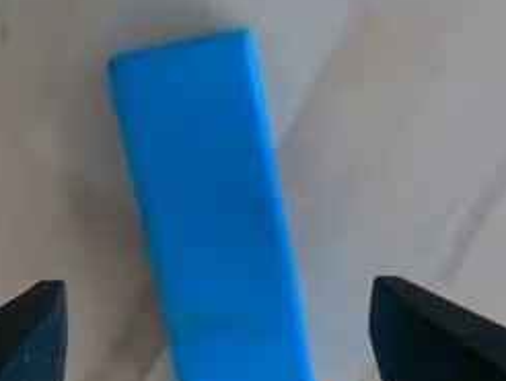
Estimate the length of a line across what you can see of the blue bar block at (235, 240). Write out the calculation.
Physical size ≈ 2.4 cm
Opposite edges: (153, 257), (286, 231)
Size in pixels = √((286 − 153)² + (257 − 231)²) = 136 px
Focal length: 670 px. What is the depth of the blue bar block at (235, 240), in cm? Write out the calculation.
Depth = focal length × physical size / size in pixels = 670 × 2.4 / 136 = 11.8 cm
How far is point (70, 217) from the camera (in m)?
0.13
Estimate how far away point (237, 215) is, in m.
0.12
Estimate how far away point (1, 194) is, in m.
0.13
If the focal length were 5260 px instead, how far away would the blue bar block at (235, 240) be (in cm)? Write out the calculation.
Depth = focal length × physical size / size in pixels = 5260 × 2.4 / 136 = 92.8 cm
